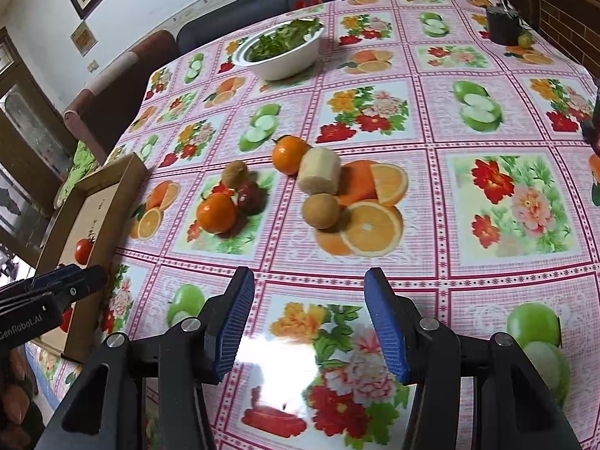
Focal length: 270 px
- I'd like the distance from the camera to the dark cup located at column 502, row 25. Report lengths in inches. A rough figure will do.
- Around 10 inches
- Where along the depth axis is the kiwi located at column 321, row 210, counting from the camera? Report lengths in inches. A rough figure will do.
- Around 7 inches
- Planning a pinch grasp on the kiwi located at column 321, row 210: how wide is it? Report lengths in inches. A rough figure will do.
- Around 1 inch
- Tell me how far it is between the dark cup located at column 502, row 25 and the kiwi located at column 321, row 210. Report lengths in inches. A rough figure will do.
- Around 16 inches
